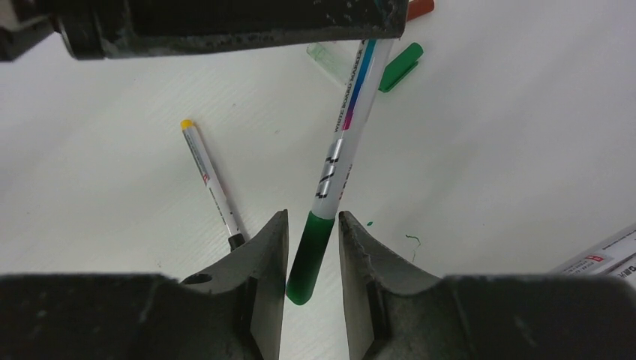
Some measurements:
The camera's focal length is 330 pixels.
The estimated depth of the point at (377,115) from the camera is 0.23 m.
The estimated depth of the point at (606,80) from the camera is 0.21 m.
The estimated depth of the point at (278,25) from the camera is 0.07 m.
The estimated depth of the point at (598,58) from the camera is 0.21 m.
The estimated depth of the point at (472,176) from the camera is 0.22 m.
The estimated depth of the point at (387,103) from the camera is 0.23 m.
